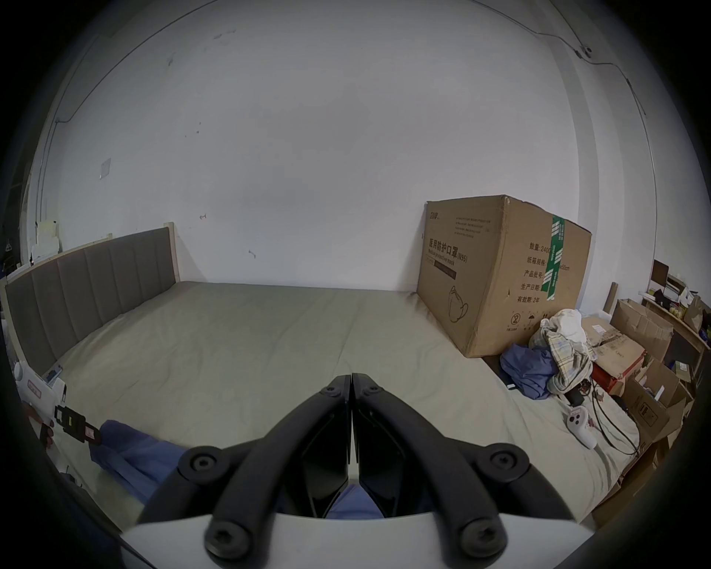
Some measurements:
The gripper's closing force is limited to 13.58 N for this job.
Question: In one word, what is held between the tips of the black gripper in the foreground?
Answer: Nothing

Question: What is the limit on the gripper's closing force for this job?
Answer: The closing force is limited to 13.58 N.

Question: Would you say the box located at (499,277) is behind the spot at (239,412), depth-wise, from the camera's view?
Answer: Yes.

Question: Could you estimate how much farther the spot at (484,280) is from the camera than the spot at (235,429), in centimetres? Answer in a sentence.
Answer: The depth gap between the spot at (235,429) and the farther spot at (484,280) is 23.2 cm.

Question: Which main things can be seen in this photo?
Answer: Bed, headboard, cardboard boxes, clothes or cloth, power strip, cables, gripper

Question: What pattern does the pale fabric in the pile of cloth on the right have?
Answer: It has a checked pattern of crossing lines.

